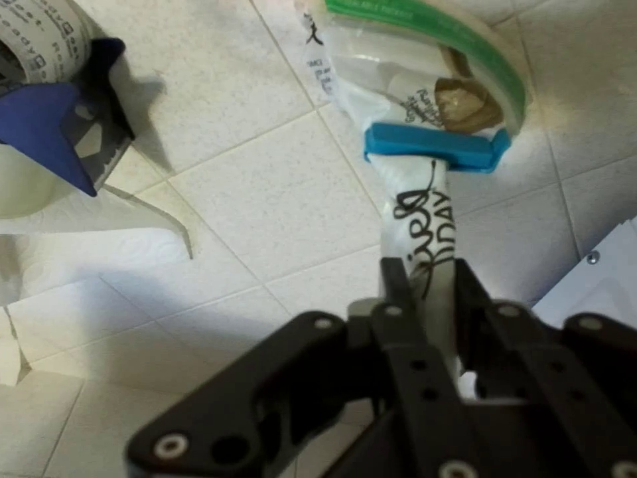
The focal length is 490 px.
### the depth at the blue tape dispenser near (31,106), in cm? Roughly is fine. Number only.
22

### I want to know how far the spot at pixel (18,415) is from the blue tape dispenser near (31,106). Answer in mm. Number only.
352

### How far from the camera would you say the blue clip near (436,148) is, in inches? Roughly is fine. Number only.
7

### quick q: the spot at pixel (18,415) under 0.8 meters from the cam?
yes

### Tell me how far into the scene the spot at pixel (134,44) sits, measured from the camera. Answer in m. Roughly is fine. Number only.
0.25

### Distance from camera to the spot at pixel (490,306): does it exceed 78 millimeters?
yes

